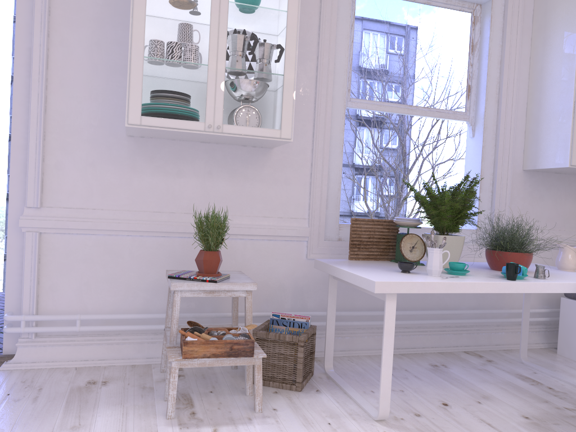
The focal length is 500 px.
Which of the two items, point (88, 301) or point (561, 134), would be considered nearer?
point (88, 301)

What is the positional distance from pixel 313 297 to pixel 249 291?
786mm

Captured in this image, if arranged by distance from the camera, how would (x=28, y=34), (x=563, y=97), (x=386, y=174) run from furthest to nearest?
(x=386, y=174) > (x=563, y=97) > (x=28, y=34)

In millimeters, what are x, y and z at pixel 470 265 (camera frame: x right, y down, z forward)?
(1047, 282, 2860)

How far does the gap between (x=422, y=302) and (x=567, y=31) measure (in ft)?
6.39

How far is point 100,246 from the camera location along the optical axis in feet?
8.82

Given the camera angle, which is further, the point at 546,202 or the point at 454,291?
the point at 546,202

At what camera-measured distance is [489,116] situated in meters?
3.41

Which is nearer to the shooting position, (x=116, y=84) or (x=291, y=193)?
(x=116, y=84)

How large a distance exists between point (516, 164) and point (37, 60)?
303 cm

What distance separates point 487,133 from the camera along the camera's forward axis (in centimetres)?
341

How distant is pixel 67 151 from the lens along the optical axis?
262 cm

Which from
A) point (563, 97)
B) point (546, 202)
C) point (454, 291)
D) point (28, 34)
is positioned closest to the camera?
point (454, 291)

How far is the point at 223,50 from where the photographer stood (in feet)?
8.00

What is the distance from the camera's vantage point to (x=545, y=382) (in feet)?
9.09

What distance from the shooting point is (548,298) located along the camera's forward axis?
3.58 meters

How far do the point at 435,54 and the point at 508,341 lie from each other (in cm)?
204

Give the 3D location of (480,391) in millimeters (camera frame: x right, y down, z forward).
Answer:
(995, 908, 2584)

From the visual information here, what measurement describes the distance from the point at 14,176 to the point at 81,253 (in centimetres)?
52

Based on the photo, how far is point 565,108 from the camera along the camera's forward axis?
314 centimetres

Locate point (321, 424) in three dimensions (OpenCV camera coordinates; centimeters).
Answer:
(14, 87, 209)

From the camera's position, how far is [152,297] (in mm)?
2778

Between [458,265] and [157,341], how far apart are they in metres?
1.66
